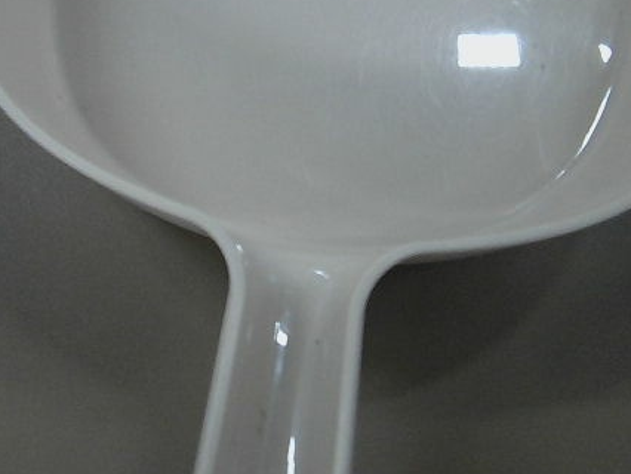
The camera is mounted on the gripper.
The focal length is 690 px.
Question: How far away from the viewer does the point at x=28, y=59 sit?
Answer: ~21.4 centimeters

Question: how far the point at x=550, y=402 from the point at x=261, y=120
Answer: ~12.7 centimeters

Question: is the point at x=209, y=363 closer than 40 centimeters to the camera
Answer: yes

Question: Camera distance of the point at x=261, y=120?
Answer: ~23.0 centimeters

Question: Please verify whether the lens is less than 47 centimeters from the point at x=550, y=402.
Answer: yes

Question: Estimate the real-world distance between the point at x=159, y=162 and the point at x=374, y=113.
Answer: ~7.4 centimeters

